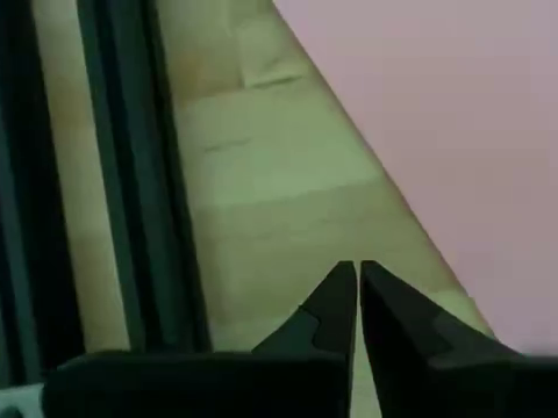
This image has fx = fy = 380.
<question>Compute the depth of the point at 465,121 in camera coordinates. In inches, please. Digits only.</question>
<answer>5.1</answer>
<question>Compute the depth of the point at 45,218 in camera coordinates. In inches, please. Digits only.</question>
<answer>6.2</answer>
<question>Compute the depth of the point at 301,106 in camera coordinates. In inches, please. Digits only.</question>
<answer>5.7</answer>
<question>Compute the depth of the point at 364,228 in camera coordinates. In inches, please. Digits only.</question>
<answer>5.4</answer>
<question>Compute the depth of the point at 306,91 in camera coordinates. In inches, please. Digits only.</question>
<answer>5.6</answer>
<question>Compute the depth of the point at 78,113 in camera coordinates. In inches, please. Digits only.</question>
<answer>6.4</answer>
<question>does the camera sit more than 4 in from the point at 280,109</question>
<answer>Yep.</answer>
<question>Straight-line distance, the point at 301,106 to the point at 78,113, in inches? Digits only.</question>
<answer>3.6</answer>
